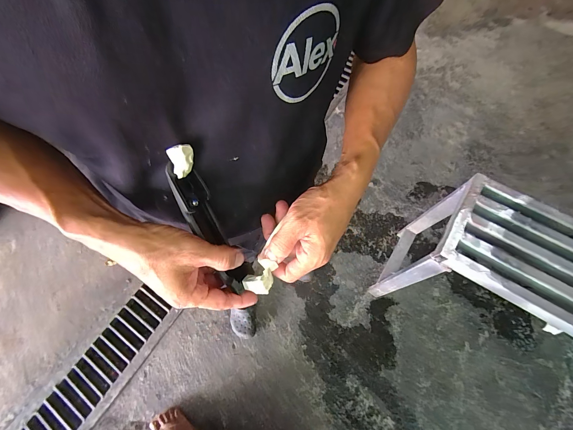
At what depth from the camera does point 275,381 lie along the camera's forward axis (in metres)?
1.19

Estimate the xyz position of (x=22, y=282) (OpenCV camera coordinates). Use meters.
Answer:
(-1.313, 0.334, 1.351)

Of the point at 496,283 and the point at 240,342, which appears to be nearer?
the point at 496,283

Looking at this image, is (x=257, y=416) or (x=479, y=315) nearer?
(x=257, y=416)

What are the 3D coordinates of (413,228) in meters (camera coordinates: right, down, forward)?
(0.546, 0.056, 1.166)

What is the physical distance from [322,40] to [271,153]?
0.373ft

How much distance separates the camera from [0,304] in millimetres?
1312

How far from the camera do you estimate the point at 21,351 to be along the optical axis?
124.9cm

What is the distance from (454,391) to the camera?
1.16 meters

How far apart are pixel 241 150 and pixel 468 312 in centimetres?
143.8

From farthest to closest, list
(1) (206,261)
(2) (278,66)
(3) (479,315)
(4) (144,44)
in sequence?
(3) (479,315), (1) (206,261), (2) (278,66), (4) (144,44)

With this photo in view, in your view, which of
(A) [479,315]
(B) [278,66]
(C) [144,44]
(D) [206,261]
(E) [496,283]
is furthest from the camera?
(A) [479,315]

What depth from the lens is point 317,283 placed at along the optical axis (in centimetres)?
133.0

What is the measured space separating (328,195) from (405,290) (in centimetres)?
121.8

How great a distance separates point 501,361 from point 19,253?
7.787ft

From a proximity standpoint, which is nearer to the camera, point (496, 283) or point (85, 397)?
point (496, 283)

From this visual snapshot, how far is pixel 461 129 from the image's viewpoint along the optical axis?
5.791ft

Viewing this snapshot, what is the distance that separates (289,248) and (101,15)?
235 millimetres

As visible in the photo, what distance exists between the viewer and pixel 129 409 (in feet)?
3.85

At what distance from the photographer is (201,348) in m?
1.24

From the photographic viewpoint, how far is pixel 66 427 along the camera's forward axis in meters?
1.16

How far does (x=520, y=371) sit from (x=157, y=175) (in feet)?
5.42

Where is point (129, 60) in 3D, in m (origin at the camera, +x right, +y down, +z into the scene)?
(-0.102, -0.101, 0.177)
